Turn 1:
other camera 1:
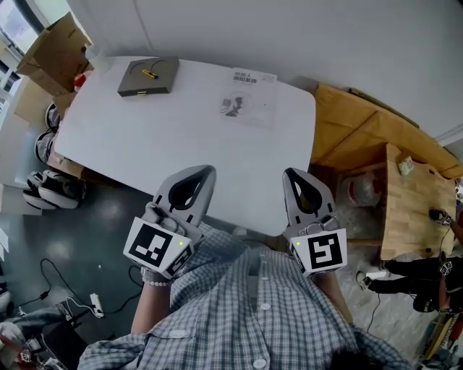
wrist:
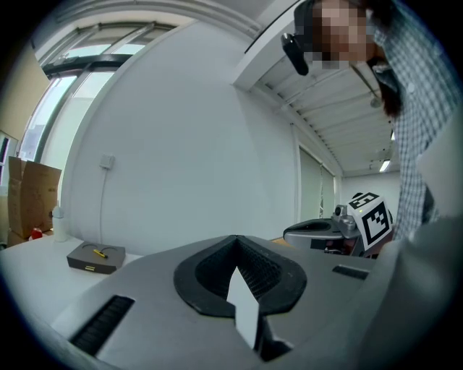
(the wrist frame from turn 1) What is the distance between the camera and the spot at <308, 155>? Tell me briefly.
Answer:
It's 218 centimetres away.
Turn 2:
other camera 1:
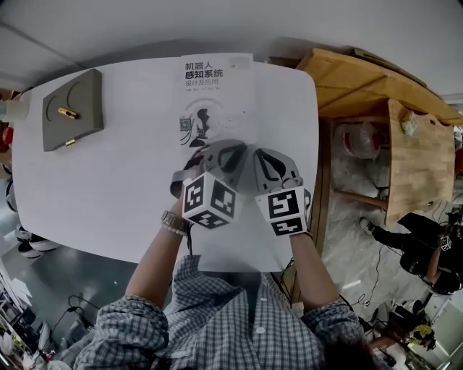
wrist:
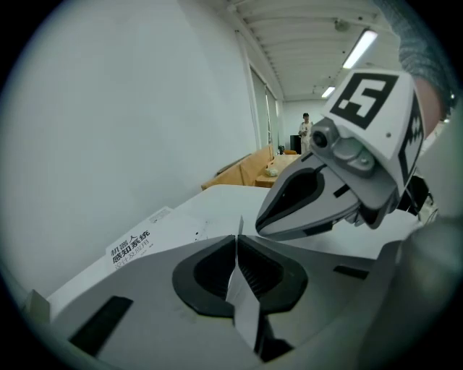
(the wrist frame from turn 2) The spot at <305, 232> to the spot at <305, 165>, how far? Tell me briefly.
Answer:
About 7 centimetres.
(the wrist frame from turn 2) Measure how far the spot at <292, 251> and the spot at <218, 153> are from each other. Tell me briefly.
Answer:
It comes to 67 centimetres.
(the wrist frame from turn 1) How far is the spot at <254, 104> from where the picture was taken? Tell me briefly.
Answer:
Maybe 113 centimetres.
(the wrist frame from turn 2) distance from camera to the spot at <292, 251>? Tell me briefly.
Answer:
Estimated at 7 centimetres.
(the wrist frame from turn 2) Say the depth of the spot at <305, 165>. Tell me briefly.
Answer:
The spot at <305, 165> sits about 11 centimetres away.
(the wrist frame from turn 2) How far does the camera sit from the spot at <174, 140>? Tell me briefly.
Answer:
I'd say 41 centimetres.
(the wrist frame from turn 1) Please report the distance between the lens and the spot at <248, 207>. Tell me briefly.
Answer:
About 96 centimetres.
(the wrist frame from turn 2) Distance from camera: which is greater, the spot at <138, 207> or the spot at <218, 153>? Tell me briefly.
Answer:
That's the spot at <218, 153>.
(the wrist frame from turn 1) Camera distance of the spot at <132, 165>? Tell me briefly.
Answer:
Close to 53 centimetres.
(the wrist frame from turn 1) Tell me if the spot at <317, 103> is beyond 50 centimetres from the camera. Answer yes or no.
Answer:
yes
